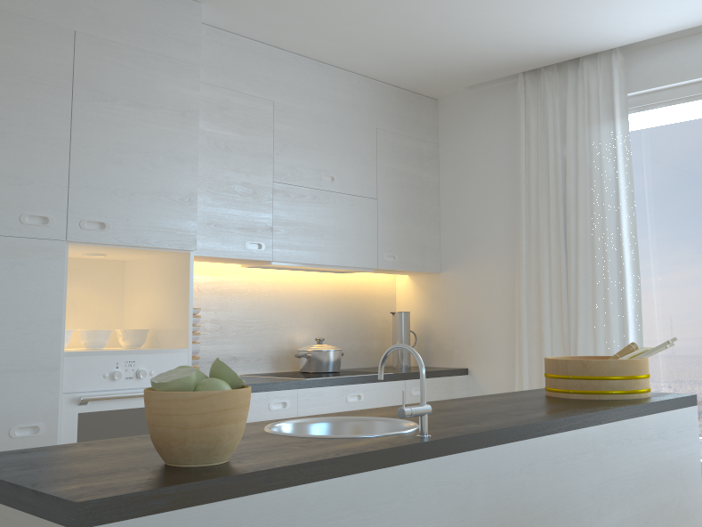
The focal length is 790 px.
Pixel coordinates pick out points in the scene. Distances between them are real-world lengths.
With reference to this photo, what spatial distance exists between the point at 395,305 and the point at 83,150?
8.76 feet

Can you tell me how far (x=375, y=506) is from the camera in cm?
166

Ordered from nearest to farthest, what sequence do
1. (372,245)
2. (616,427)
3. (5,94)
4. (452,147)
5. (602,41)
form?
(616,427)
(5,94)
(602,41)
(372,245)
(452,147)

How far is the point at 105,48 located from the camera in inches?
128

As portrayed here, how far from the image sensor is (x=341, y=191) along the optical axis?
4.48 m

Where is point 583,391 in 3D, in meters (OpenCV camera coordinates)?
(0.82, 0.45, 2.76)

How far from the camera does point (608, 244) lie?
4.18 m

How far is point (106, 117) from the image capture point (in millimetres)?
3248

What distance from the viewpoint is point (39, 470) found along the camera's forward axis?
1.48 m

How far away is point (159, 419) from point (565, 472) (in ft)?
4.03

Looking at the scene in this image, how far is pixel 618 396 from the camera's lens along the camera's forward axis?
274 centimetres

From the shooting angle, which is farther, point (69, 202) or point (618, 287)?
point (618, 287)

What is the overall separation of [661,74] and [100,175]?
9.46 ft

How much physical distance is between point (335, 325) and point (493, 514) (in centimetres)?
302

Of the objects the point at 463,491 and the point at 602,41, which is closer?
the point at 463,491

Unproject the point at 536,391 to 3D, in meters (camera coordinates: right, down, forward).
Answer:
(0.73, 0.50, 3.12)

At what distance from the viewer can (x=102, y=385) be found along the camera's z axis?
10.5 ft

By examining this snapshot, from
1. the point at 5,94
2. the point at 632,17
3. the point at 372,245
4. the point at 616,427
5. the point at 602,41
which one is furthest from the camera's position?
the point at 372,245

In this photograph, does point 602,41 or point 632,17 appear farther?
point 602,41

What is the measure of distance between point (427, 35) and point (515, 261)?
147 centimetres

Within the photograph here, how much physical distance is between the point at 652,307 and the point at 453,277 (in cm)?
128

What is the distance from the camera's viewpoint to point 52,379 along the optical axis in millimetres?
3036

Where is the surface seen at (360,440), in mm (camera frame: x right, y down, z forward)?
(23, 403, 1821)
